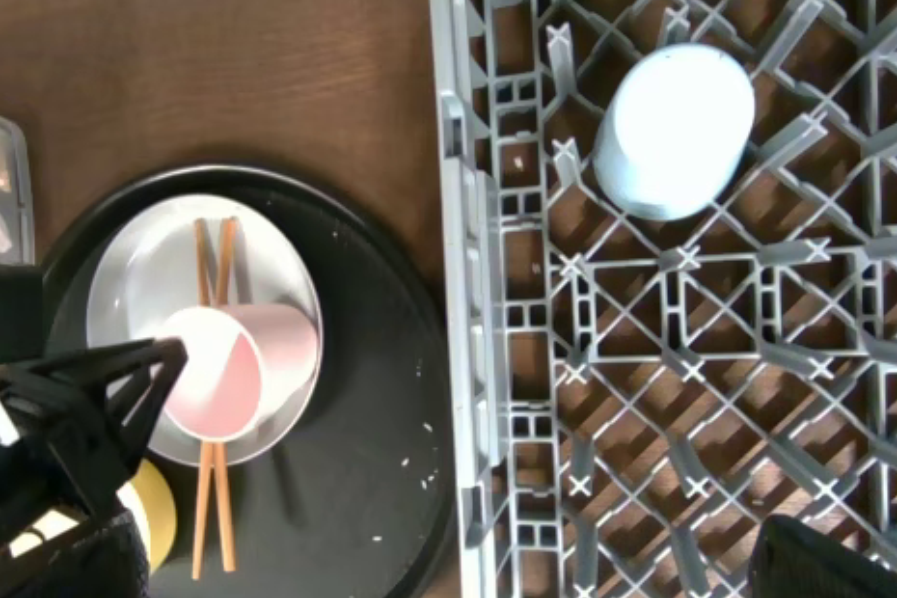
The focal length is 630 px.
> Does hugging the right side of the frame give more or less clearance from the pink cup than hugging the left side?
More.
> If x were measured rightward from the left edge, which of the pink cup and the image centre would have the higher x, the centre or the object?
The centre.
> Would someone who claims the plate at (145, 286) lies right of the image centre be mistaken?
Yes.
